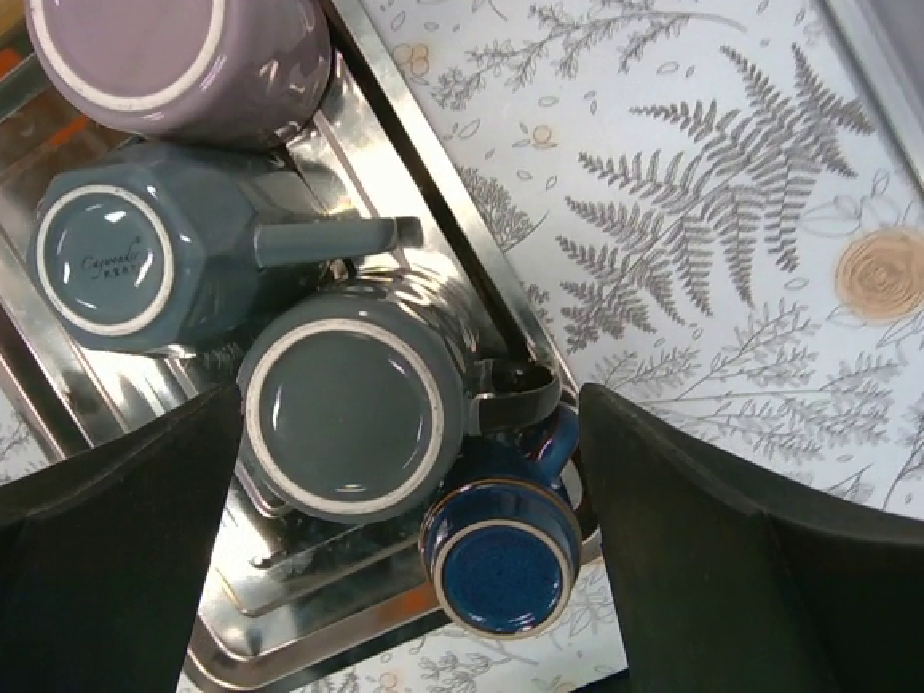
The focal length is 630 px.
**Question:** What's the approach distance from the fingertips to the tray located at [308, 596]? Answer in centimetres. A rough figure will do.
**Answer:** 2

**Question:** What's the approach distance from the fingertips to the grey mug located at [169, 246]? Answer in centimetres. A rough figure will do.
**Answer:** 6

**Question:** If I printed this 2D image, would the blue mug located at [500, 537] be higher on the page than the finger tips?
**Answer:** no

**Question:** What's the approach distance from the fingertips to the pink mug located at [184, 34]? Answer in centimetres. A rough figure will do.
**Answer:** 12

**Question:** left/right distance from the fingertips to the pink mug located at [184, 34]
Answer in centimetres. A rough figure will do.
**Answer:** 7 left

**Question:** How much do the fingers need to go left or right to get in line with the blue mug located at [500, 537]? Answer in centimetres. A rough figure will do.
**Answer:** 3 right

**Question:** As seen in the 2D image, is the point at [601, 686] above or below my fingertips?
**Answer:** below

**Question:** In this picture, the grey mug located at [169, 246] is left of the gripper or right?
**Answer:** left

